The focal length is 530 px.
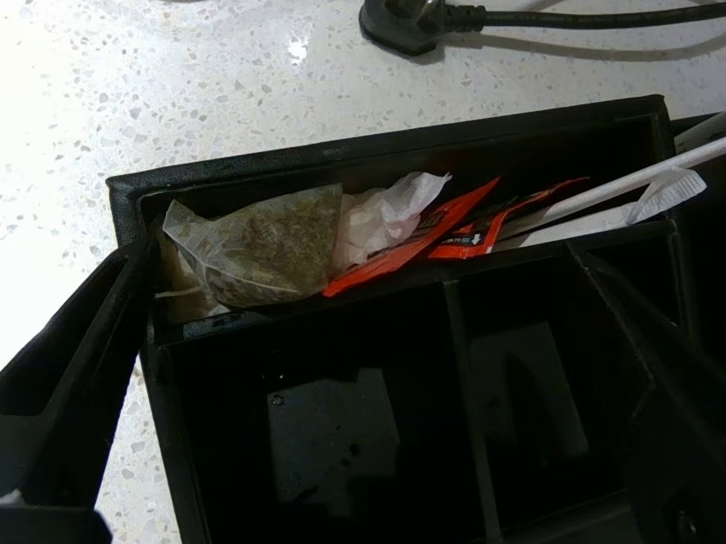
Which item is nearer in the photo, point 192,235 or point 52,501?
point 52,501

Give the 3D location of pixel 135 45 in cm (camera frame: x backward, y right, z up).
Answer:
(-22.5, -9.9, 9.8)

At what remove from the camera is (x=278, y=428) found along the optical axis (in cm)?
20.3

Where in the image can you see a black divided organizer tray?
[413, 412]

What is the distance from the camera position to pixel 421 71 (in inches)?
10.33

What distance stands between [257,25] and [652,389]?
8.87 inches

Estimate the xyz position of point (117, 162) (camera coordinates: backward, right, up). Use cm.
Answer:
(-21.4, -10.2, 4.6)

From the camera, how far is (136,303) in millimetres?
101

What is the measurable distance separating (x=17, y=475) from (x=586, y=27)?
30.5cm

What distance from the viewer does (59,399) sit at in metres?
0.075

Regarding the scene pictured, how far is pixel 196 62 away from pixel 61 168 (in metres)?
0.075

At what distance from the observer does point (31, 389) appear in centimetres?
7.7

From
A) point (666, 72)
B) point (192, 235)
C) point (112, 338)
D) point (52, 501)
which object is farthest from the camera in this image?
point (666, 72)

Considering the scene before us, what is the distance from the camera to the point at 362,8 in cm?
25.2

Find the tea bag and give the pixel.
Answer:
(266, 247)

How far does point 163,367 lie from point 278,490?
9.8 cm

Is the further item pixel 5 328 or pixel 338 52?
pixel 338 52

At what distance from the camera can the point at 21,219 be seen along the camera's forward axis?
0.651ft

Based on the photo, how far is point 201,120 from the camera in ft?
0.746
